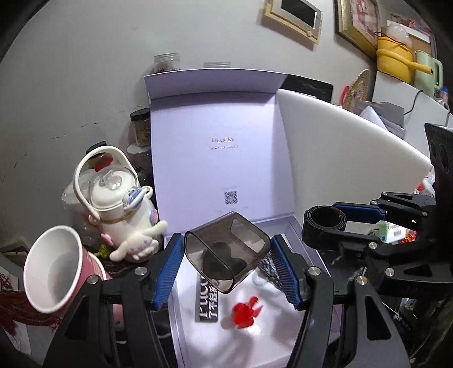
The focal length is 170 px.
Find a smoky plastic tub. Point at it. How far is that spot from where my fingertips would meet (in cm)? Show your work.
Where the fingertips would meet: at (225, 236), depth ≈ 13.1 cm
Smoky plastic tub: at (226, 252), depth ≈ 9.8 cm
Forward = object depth − fingertip depth = 9.8 − 13.1 = -3.3 cm
Right of the fingertips ≈ 0.1 cm
Down from the fingertips ≈ 0.1 cm
Total distance = √(forward² + right² + down²) = √((-3.3)² + 0.1² + 0.1²) = 3.3 cm
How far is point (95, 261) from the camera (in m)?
0.125
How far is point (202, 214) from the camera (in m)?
0.258
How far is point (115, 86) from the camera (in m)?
0.285
